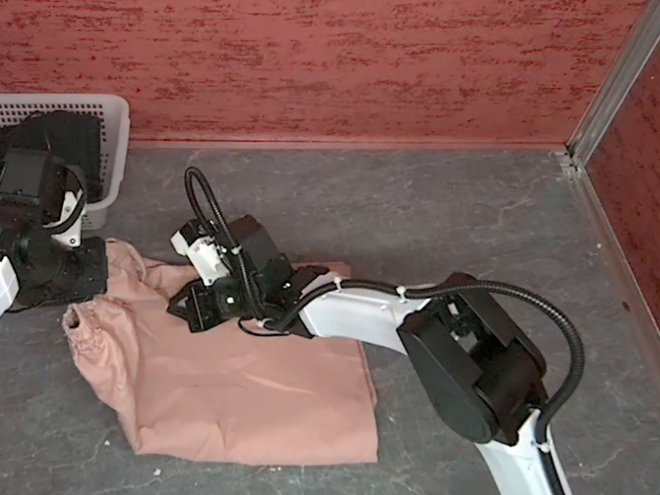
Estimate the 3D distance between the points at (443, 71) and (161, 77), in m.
0.488
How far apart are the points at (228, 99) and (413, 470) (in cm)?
67.7
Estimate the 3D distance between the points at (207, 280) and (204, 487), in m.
0.266
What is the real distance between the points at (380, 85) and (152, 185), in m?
0.442
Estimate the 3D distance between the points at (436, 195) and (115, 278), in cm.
62.1
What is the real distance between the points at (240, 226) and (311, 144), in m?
0.486
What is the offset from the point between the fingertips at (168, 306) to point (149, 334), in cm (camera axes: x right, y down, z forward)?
-2.5, 3.7, -2.2
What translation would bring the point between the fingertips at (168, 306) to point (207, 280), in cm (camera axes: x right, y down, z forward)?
6.0, -4.6, -7.9
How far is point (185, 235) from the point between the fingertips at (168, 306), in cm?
12.2
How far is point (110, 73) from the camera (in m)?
1.143
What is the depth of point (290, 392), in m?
0.910
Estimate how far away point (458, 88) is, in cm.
116.7
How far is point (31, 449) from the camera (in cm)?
87.9
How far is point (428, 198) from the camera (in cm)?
116.6
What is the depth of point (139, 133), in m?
1.260
